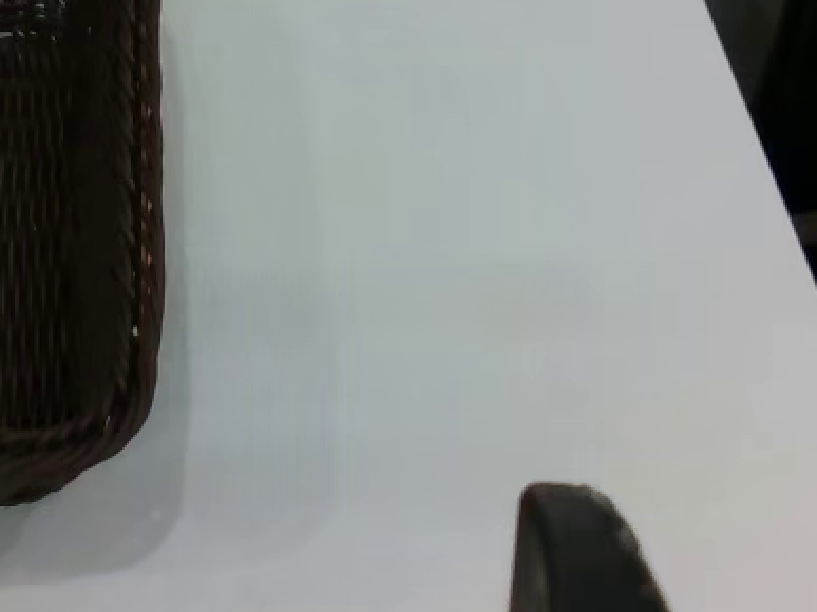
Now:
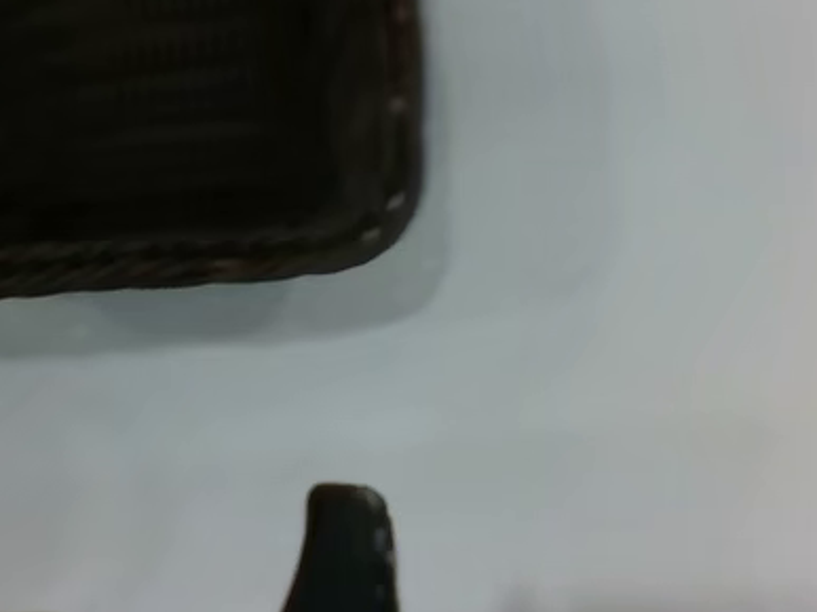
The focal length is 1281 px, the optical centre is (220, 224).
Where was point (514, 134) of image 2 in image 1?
[248, 402]
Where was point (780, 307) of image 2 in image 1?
[476, 571]
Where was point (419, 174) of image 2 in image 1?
[150, 388]
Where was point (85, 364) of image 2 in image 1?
out of view
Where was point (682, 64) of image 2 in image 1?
[396, 354]
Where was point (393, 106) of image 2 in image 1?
[131, 333]
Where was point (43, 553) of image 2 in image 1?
out of view
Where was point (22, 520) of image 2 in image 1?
out of view
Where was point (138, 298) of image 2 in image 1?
out of view
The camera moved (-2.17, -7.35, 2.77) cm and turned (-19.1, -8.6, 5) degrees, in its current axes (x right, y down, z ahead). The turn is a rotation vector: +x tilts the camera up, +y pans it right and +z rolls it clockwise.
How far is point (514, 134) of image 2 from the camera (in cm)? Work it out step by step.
Match in image 1: (248, 402)
Lens distortion: small
With the camera's turn undone = (248, 402) rotated by (19.1, 8.6, -5) degrees = (442, -42)
Parallax in y = -42 - 134 = -176 px
Pixels from centre = -42 - 224 = -266 px
Depth = (focal length * move down - pixels from centre * move ahead) / parallax = (1281 * (-7.35) - (-266) * 2.77) / (-176) = (-9415.35 - (-736.82)) / (-176) = -8678.53 / (-176) = 49.3 cm
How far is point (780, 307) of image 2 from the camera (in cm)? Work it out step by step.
Match in image 1: (476, 571)
Lens distortion: small
With the camera's turn undone = (476, 571) rotated by (19.1, 8.6, -5) degrees = (685, 108)
Parallax in y = 108 - 307 = -199 px
Pixels from centre = 108 - 224 = -116 px
Depth = (focal length * move down - pixels from centre * move ahead) / parallax = (1281 * (-7.35) - (-116) * 2.77) / (-199) = (-9415.35 - (-321.32)) / (-199) = -9094.03 / (-199) = 45.7 cm
